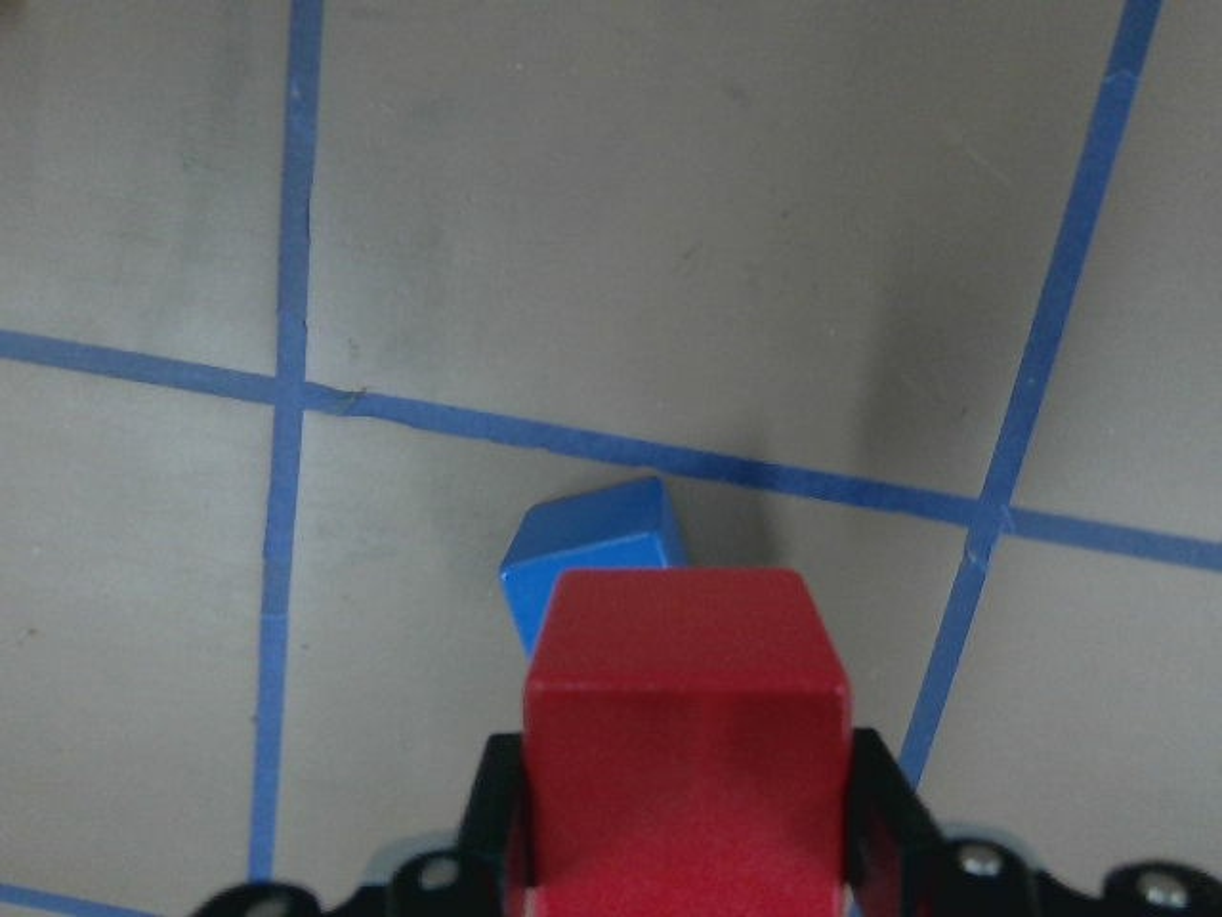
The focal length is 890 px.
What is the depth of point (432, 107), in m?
0.27
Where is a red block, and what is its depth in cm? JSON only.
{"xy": [688, 717], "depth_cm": 13.1}
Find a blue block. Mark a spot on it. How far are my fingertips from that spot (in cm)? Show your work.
Where the fingertips would meet: at (680, 778), depth ≈ 16.0 cm
Blue block: at (590, 553), depth ≈ 25.5 cm
Forward = object depth − fingertip depth = 25.5 − 16.0 = 9.5 cm
Right of the fingertips ≈ -1.9 cm
Down from the fingertips ≈ -3.1 cm
Distance = √(forward² + right² + down²) = √(9.5² + (-1.9)² + (-3.1)²) = 10.2 cm
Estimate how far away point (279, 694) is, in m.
0.33
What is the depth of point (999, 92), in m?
0.26
